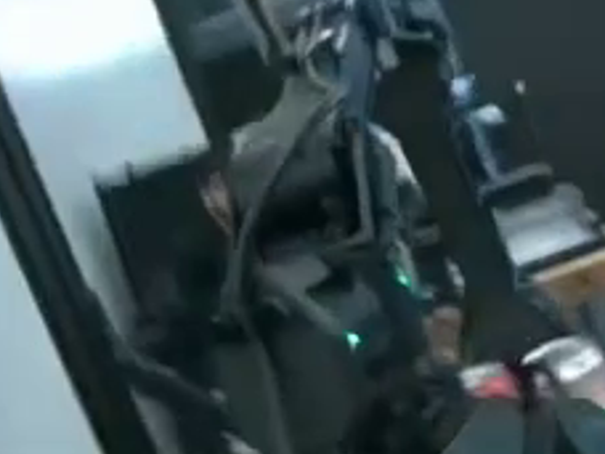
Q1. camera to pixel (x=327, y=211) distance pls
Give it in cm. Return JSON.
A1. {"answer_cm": 41.6}

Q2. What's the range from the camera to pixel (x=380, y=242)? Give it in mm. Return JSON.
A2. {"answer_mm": 402}

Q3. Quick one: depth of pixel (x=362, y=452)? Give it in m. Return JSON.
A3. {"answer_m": 0.409}

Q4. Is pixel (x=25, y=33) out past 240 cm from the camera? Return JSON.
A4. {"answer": true}

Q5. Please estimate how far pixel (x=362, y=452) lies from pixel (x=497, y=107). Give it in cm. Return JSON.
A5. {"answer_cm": 312.5}

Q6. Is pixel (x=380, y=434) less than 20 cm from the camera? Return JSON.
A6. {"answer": false}

